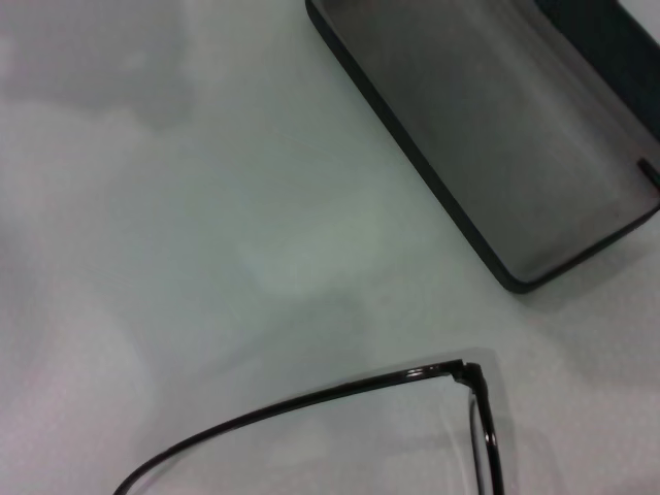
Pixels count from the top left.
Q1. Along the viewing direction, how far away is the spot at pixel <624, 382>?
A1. Looks like 0.236m.

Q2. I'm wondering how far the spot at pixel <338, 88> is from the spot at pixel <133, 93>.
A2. approx 0.090m

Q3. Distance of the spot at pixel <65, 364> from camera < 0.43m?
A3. yes

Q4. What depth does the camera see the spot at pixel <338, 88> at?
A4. Around 0.275m.

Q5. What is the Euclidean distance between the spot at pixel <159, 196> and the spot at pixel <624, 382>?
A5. Looks like 0.198m.

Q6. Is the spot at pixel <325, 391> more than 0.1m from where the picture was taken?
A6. yes

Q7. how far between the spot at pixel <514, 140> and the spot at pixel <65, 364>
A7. 0.203m or so.

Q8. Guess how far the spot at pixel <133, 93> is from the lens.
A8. Around 0.276m.

